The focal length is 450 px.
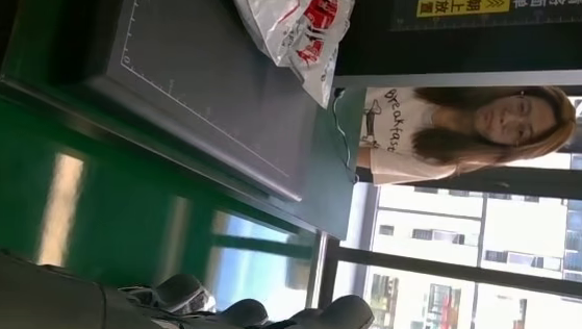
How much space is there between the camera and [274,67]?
1.556 ft

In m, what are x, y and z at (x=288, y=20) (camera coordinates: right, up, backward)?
(-0.003, 0.130, -0.419)

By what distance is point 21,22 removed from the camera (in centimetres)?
25.0

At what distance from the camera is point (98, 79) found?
0.263m

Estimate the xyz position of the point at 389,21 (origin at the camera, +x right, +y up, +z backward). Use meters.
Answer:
(0.116, 0.169, -0.558)

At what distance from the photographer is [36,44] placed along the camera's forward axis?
0.259 m

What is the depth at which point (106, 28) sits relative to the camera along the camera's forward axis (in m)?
0.269

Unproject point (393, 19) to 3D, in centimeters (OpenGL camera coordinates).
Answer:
(11.9, 17.1, -55.7)

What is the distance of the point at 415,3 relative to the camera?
1.813 ft

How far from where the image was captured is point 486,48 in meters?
0.510

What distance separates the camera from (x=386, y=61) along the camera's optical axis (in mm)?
545

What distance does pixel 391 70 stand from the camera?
54.1cm
